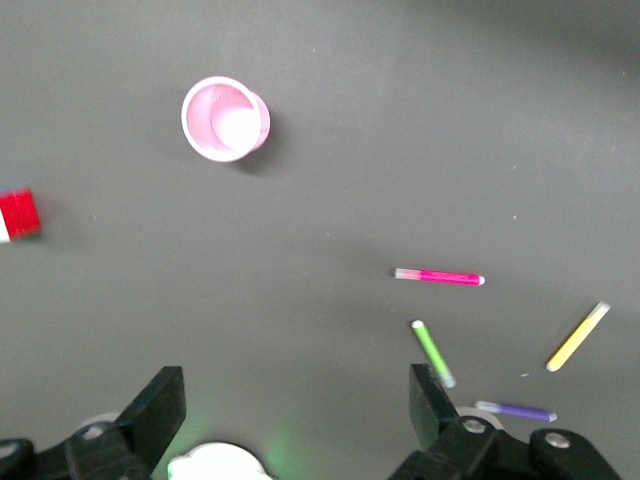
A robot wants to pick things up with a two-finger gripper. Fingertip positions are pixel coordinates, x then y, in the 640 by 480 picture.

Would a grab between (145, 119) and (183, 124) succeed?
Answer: No

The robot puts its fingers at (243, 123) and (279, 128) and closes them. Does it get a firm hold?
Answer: Yes

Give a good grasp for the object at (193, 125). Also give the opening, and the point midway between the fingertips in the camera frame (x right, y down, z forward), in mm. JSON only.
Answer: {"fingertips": [[172, 118], [216, 123]], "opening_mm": 54, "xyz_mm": [-154, -148, 463]}

